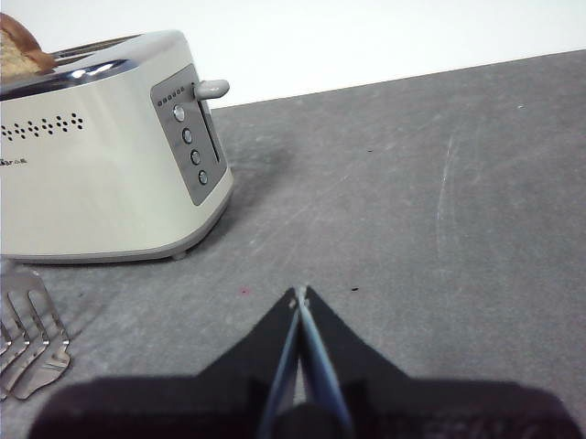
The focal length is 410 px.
* **more distant of point x=363, y=46 / the toaster at x=100, y=165:** Point x=363, y=46.
* **point x=472, y=81 / the toaster at x=100, y=165 distance:** 0.55 meters.
* **range to point x=378, y=117:** 0.59 meters.
* **point x=374, y=280/point x=472, y=81 closer to camera:** Point x=374, y=280.
* **point x=233, y=60 z-depth:** 0.76 meters.
* **nearer the camera, point x=200, y=405 or point x=157, y=280:** Point x=200, y=405.
